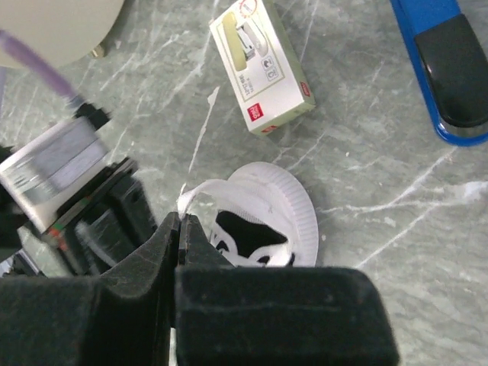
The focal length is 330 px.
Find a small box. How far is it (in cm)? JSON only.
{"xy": [261, 61], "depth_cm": 27.7}
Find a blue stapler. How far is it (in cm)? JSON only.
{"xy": [454, 72], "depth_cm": 18.2}
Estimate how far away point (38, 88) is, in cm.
58.2
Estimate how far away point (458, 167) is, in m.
0.229
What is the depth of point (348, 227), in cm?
27.7
